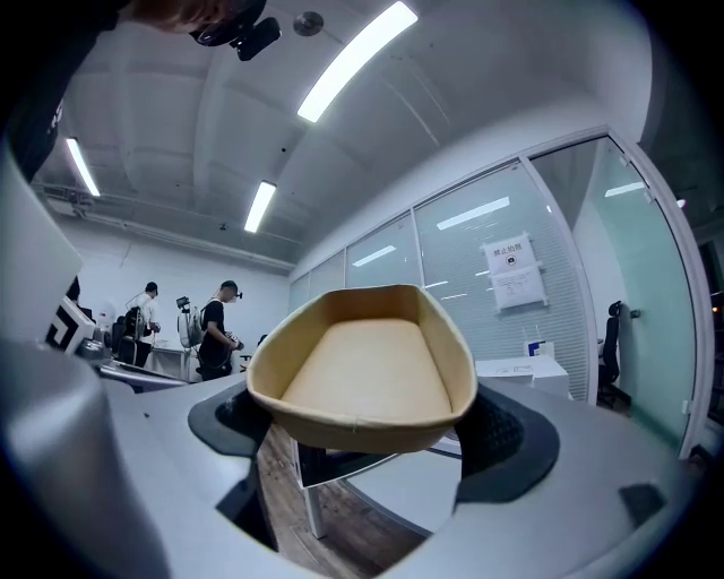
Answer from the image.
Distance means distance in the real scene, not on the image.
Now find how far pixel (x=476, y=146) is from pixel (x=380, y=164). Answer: 136.8 cm
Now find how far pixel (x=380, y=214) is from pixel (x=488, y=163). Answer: 123.5 cm
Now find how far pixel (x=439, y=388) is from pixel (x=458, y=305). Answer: 120.6 cm
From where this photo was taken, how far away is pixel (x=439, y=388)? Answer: 9.9 cm
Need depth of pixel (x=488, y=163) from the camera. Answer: 105.8 cm
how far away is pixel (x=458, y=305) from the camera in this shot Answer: 112.7 cm
